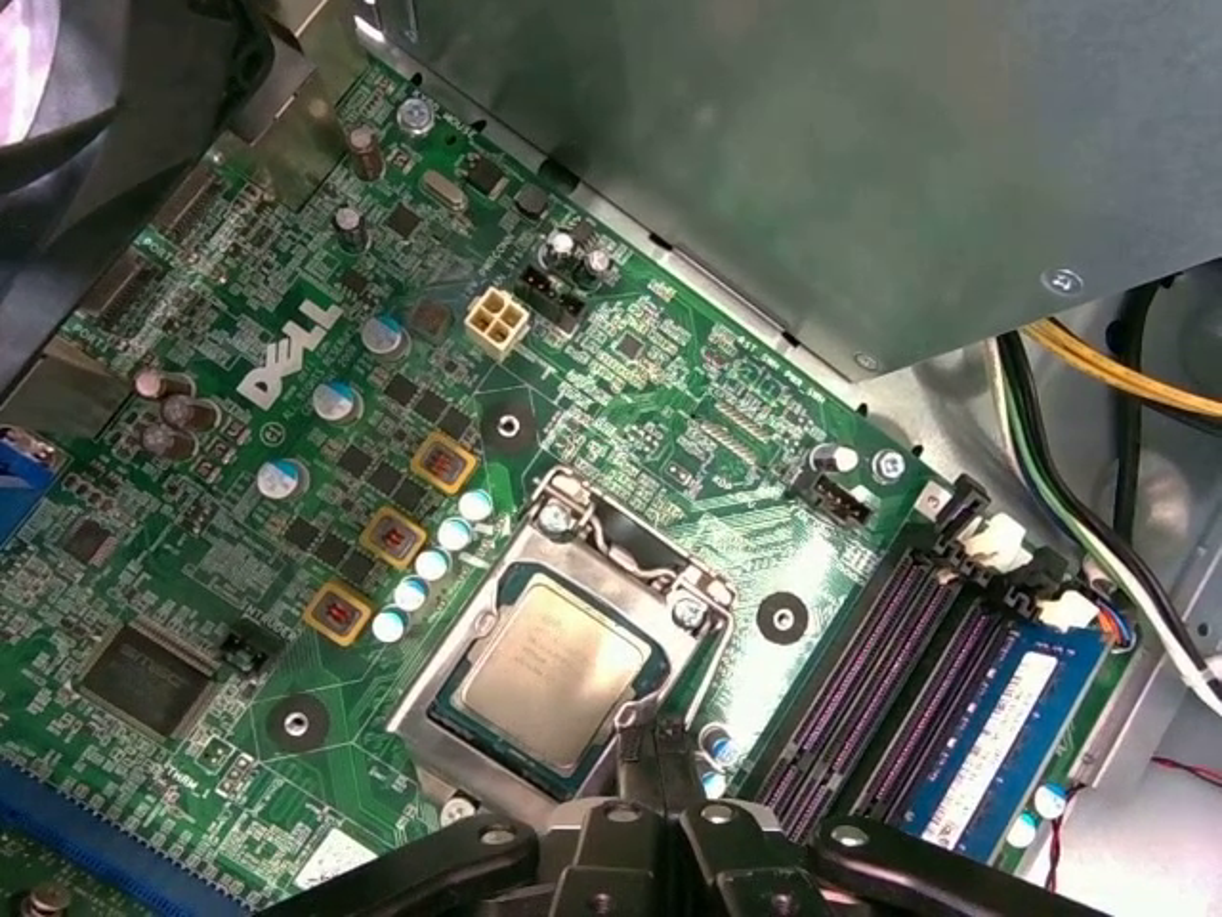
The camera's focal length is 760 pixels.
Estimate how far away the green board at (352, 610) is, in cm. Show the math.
Actual size ≈ 15.8 cm
Edge pixels: (173, 856), (623, 243)
Size in the image = √((623 − 173)² + (856 − 243)²) = 760 px
Distance from the camera = focal length × actual size / size in the image = 760 × 15.8 / 760 = 15.8 cm
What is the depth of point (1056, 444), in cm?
19.6
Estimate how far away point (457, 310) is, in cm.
16.4
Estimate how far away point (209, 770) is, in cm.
15.1
